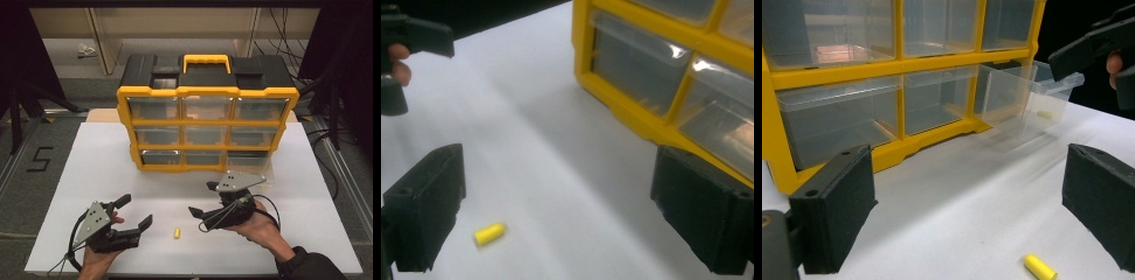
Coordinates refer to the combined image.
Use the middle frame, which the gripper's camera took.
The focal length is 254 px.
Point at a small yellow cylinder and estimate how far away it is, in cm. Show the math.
Location: (490, 234)
Edge pixels: (475, 240), (503, 226)
Size in pixels = √((503 - 475)² + (240 - 226)²) = 31 px
Actual size ≈ 2.5 cm
Depth = focal length × actual size / size in pixels = 254 × 2.5 / 31 = 20.5 cm
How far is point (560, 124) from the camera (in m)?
0.300
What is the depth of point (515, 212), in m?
0.230
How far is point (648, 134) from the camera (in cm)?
26.7
